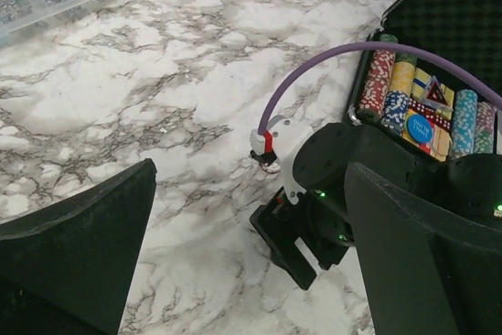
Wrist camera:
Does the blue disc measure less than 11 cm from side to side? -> yes
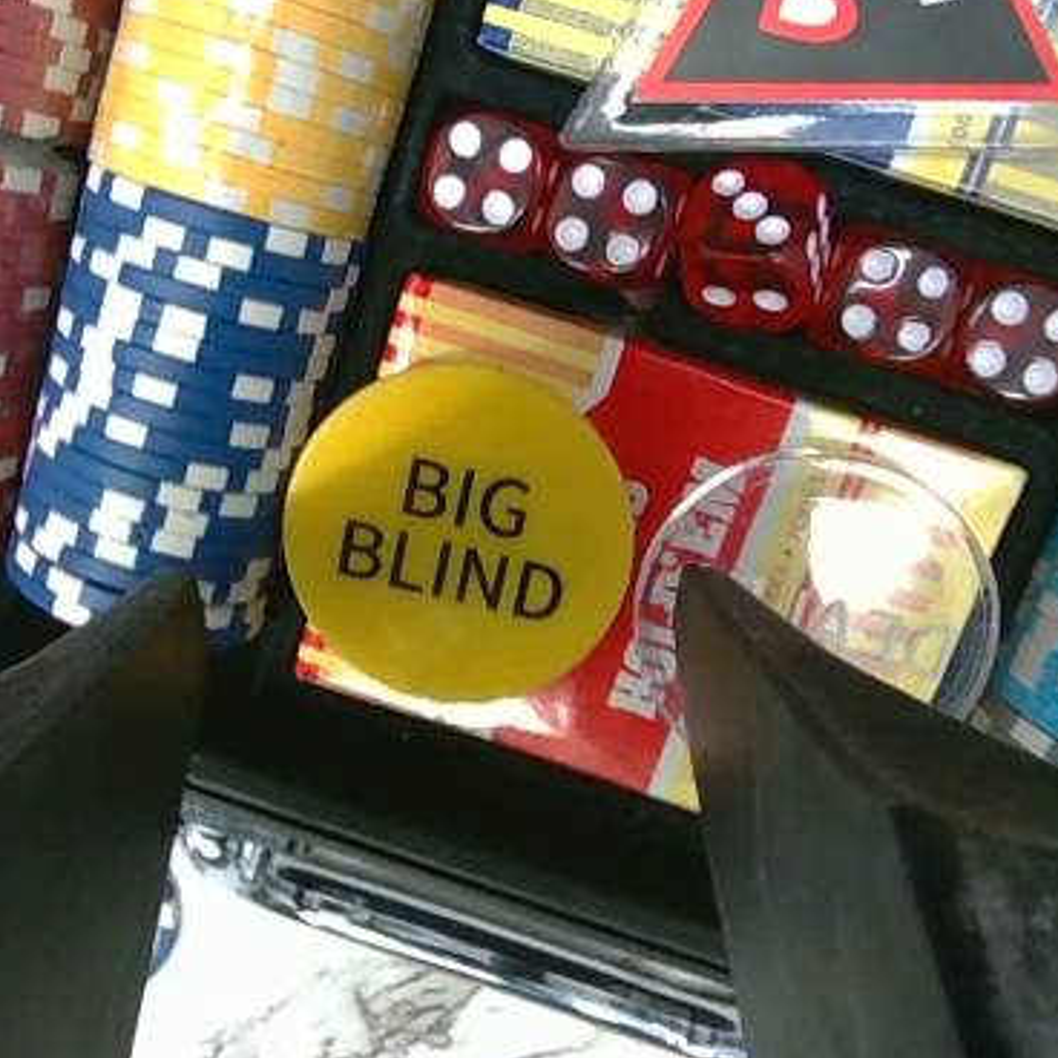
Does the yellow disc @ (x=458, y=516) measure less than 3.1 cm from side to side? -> no
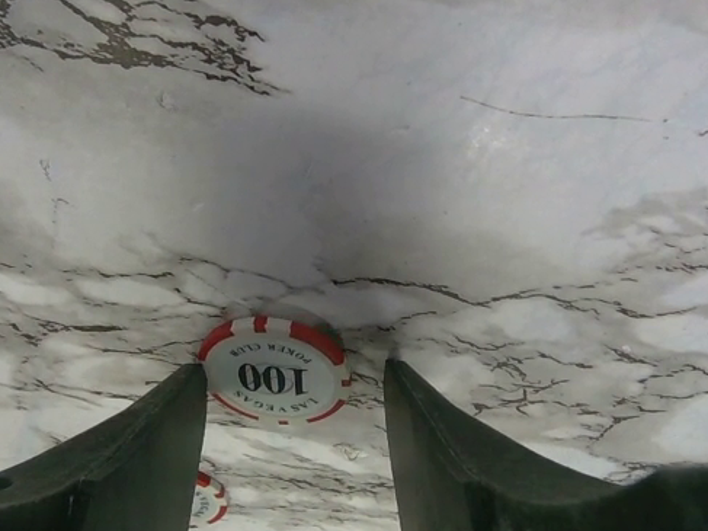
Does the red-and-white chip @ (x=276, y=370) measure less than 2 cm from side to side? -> no
